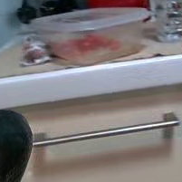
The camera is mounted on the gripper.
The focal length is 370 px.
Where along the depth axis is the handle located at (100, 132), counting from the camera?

The depth is 506 mm.

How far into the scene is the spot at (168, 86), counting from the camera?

503 mm from the camera.

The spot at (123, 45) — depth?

Maybe 514 mm.

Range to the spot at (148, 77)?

488 mm or so.

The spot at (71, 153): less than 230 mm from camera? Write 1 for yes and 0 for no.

0

